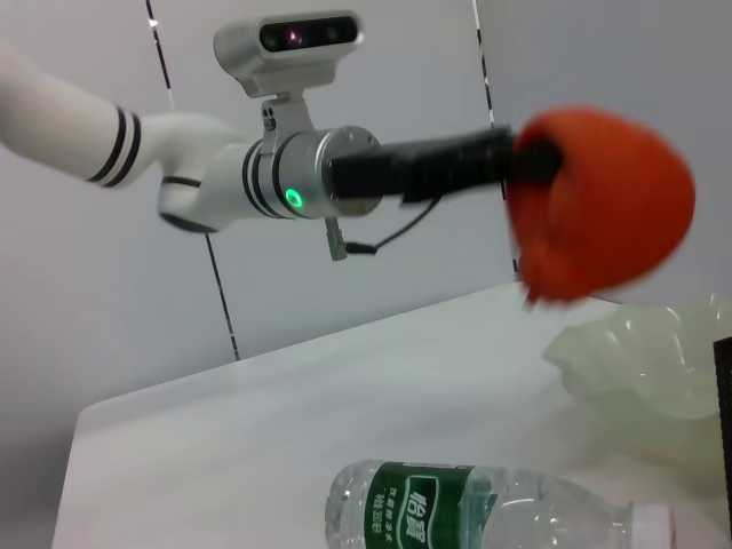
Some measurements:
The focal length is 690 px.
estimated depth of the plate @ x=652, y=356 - 562mm
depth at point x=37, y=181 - 799mm
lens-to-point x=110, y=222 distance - 830mm
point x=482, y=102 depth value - 923mm
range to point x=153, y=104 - 819mm
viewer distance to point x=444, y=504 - 349mm
